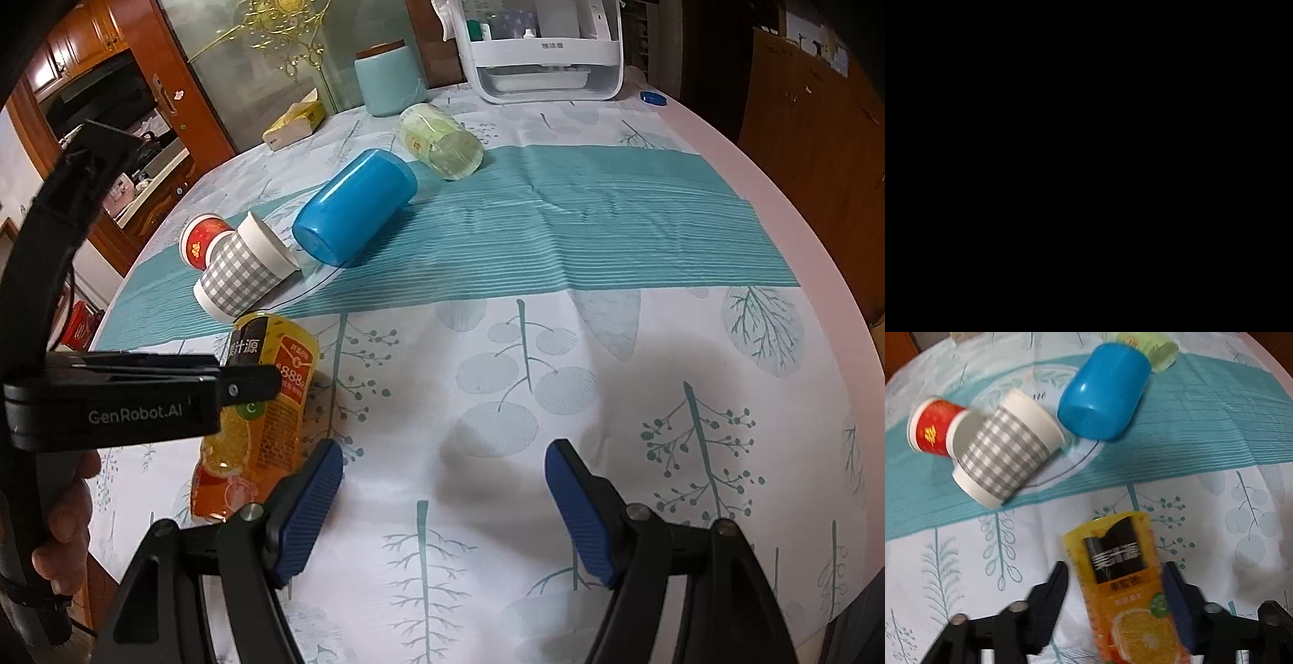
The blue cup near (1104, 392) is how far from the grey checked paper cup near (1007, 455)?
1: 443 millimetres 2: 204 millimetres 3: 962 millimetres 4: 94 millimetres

4

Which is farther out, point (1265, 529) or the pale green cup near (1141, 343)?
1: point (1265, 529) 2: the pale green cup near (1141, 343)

2

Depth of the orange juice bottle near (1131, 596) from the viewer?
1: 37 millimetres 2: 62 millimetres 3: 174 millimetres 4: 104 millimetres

4

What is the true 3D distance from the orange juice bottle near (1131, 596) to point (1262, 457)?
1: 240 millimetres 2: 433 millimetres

1

